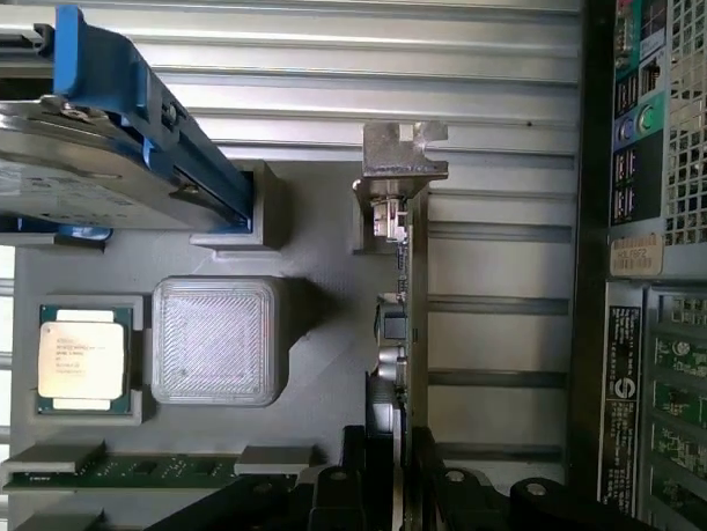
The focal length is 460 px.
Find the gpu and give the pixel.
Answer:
(405,293)

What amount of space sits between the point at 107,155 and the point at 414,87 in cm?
18.2

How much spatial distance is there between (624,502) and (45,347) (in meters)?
0.295

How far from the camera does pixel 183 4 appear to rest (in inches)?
9.92

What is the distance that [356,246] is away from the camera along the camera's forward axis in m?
0.202

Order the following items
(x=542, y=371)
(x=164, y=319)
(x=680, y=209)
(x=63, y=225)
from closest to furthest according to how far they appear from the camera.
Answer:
(x=164, y=319) < (x=680, y=209) < (x=63, y=225) < (x=542, y=371)

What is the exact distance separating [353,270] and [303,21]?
0.141 metres

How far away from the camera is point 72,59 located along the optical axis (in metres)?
0.079

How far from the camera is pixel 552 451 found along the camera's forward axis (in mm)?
241

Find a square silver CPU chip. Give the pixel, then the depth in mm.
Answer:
(83, 359), 221 mm

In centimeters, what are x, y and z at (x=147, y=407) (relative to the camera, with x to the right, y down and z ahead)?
(-10.5, 7.3, 23.1)

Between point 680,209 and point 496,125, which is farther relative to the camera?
point 496,125

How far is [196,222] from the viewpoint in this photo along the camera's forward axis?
0.666 feet

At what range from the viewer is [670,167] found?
0.184 meters

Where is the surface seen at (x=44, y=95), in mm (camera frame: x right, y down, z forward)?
(-60, -33, 88)

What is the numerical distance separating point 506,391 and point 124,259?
0.215 m

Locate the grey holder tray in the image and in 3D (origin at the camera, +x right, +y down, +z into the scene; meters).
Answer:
(321,333), at (-0.017, 0.036, 0.238)

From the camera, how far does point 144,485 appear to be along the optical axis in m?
0.208

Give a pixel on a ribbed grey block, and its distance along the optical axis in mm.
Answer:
(214, 339), 97 mm

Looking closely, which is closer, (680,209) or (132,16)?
(680,209)

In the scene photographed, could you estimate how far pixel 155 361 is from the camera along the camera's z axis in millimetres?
98
